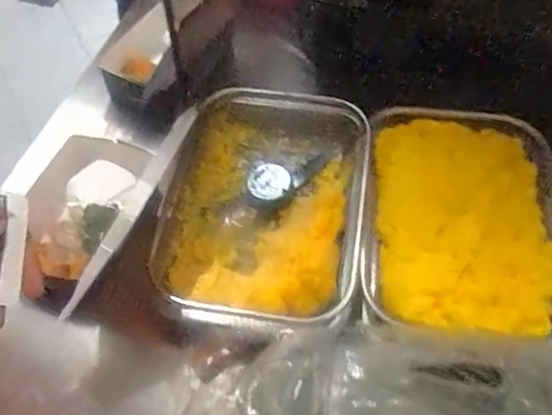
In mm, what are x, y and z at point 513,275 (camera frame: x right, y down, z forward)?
(240, 69, 575)

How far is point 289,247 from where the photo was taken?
2.012 ft

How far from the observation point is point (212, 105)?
71.5 centimetres

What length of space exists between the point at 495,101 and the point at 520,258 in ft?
1.14

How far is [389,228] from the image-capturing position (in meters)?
0.61

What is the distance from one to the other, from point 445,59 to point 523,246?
316 millimetres

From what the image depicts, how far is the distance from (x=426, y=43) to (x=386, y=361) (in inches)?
17.81

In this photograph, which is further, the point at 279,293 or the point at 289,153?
the point at 289,153

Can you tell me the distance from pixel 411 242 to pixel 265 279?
6.33 inches

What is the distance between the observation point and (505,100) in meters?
0.83

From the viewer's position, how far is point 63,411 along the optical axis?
55.6 cm

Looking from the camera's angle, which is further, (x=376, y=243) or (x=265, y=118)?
(x=265, y=118)

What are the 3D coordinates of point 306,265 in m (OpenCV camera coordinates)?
(0.032, 0.059, 0.576)

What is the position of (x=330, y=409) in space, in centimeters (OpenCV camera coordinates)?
(3.5, 13.1, 36.5)

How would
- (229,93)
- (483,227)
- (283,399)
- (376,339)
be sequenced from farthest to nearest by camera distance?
1. (229,93)
2. (483,227)
3. (376,339)
4. (283,399)

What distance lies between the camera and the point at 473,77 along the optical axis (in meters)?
0.82

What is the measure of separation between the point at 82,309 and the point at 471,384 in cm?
42.6

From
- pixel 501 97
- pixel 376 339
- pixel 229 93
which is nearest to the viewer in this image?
pixel 376 339

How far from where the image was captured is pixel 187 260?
0.62m

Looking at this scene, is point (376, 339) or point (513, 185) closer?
point (376, 339)

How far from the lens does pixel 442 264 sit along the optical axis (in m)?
0.58

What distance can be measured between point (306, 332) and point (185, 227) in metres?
0.18

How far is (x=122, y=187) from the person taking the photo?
0.66m
